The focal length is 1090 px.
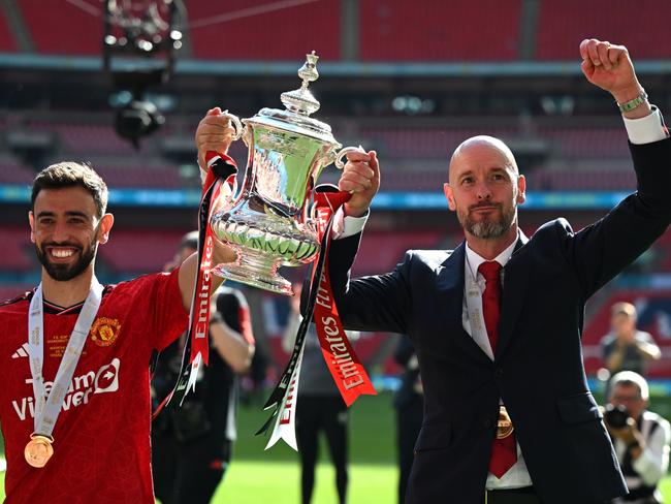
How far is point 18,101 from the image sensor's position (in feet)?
91.1

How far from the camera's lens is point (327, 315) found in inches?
121

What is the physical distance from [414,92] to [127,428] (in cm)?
2520

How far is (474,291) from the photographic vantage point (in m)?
3.08

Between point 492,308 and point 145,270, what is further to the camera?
point 145,270

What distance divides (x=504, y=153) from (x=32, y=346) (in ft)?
4.57

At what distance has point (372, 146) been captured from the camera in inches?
1041

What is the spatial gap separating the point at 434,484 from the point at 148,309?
0.91m

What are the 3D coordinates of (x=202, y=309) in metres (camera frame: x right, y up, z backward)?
(-0.34, -0.15, -2.83)

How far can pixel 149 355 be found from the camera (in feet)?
9.70

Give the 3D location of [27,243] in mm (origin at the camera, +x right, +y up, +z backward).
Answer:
(-7343, 209, -25953)

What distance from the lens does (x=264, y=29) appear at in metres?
26.9

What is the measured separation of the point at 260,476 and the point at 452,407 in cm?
694

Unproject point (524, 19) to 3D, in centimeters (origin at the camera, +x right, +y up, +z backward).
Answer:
(462, 568, -2658)

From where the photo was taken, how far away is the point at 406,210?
25.4 meters

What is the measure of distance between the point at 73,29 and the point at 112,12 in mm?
18165

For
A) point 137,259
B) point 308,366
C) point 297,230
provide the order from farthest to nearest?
point 137,259 → point 308,366 → point 297,230

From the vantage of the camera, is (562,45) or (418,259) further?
(562,45)

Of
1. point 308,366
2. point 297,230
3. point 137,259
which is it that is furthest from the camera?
point 137,259

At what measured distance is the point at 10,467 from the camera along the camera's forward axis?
9.18 feet

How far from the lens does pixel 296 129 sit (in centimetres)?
276

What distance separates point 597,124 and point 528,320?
24.8m

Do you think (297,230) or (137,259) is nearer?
(297,230)
